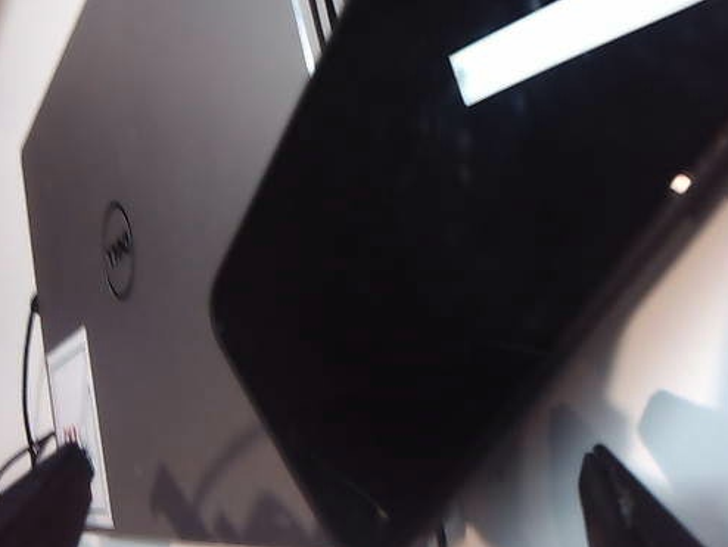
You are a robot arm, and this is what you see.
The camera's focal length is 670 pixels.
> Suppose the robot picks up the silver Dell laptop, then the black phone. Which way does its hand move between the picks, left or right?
Right.
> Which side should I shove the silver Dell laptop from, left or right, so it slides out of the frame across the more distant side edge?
Left.
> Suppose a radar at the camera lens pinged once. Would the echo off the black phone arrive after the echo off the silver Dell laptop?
No.
